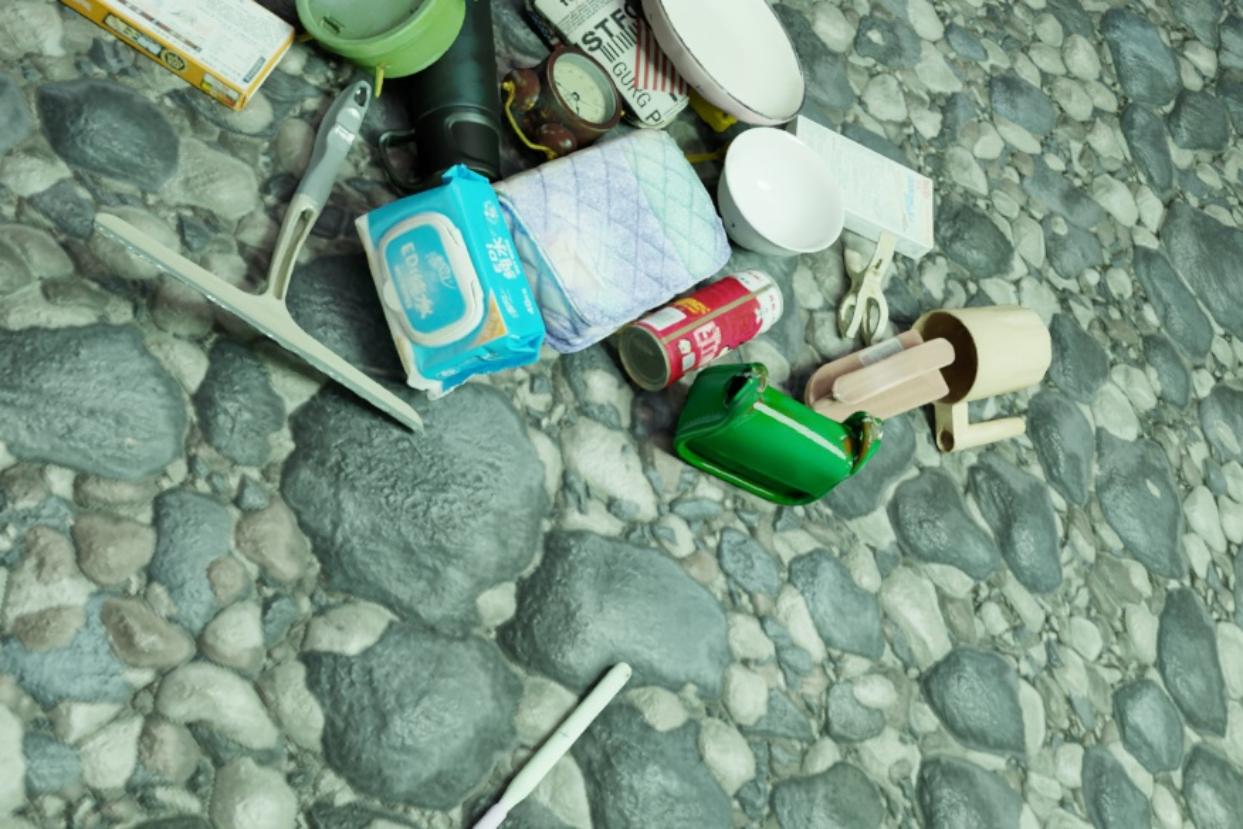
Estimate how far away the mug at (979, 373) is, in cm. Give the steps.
Opposite edges: (981, 307), (981, 446)
Physical span across the line of sight ≈ 12.2 cm
Span in pixels = 446 - 307 = 139 px
Focal length ≈ 1300 px
Distance from the camera = focal length * physical span / span in pixels = 1300 * 12.2 / 139 = 114.1 cm
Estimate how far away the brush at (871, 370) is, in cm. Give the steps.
Opposite edges: (806, 404), (955, 351)
Physical span across the line of sight ≈ 13.0 cm
Span in pixels = sqrt((955 - 806)^2 + (404 - 351)^2) = 158 px
Distance from the camera = focal length * physical span / span in pixels = 1300 * 13.0 / 158 = 107.0 cm
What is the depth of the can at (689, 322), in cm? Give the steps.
Opposite edges: (623, 369), (778, 285)
Physical span across the line of sight ≈ 13.6 cm
Span in pixels = sqrt((778 - 623)^2 + (369 - 285)^2) = 176 px
Distance from the camera = focal length * physical span / span in pixels = 1300 * 13.6 / 176 = 100.5 cm
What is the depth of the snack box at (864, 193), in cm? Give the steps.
Opposite edges: (789, 130), (933, 203)
Physical span across the line of sight ≈ 14.9 cm
Span in pixels = sqrt((933 - 789)^2 + (203 - 130)^2) = 161 px
Distance from the camera = focal length * physical span / span in pixels = 1300 * 14.9 / 161 = 120.3 cm
